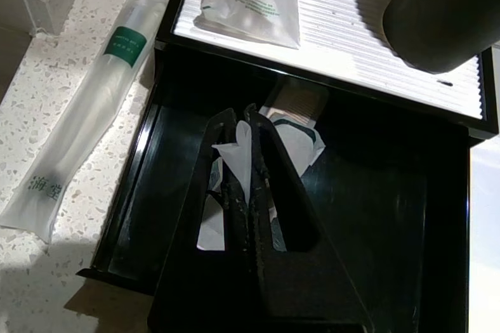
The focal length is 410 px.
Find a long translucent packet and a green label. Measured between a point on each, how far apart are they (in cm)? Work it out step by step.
Long translucent packet: pixel (87, 118), depth ≈ 27.2 cm
Green label: pixel (126, 42), depth ≈ 30.1 cm
Gap in the image plane ≈ 6.1 cm
Depth gap = 30.1 − 27.2 = 2.9 cm
Straight-line distance = √(gap in the image plane² + depth gap²) = √(6.1² + 2.9²) = 6.8 cm
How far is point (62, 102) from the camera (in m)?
0.294
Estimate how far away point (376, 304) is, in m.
0.254
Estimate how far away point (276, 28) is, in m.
0.253
